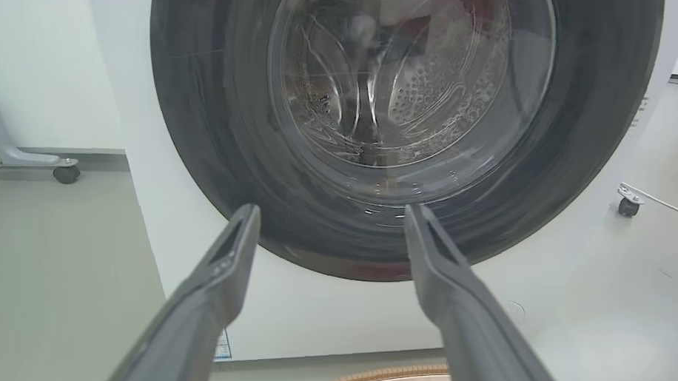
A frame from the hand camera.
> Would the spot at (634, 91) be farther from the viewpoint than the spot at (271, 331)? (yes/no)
No.
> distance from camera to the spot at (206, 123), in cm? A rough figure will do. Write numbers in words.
Thirty-six centimetres.
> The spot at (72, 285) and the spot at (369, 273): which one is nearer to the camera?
The spot at (369, 273).
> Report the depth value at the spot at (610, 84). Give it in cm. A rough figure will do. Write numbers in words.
Thirty-seven centimetres.
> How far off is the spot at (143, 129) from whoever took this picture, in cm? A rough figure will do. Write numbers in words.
Thirty-eight centimetres.
